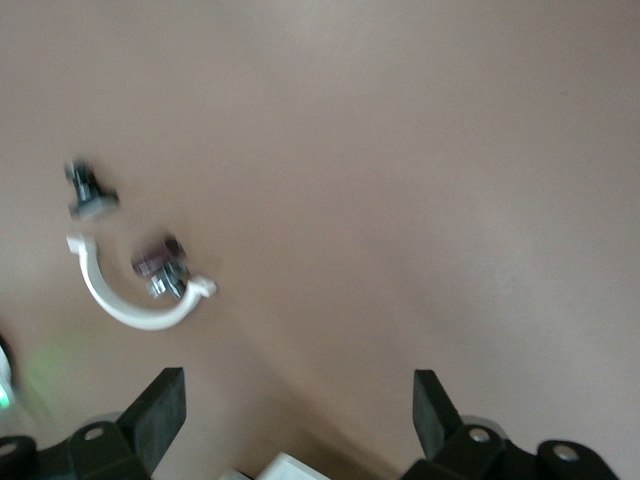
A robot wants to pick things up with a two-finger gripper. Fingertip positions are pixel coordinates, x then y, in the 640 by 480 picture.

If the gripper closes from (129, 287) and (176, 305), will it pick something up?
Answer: No

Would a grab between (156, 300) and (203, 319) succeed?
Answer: Yes

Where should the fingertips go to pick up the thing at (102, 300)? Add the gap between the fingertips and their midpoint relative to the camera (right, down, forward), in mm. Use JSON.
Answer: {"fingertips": [[144, 306], [144, 329]], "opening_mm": 38, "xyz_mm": [-251, 103, 540]}

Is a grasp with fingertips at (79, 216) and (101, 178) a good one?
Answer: Yes

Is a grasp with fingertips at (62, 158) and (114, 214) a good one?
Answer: Yes

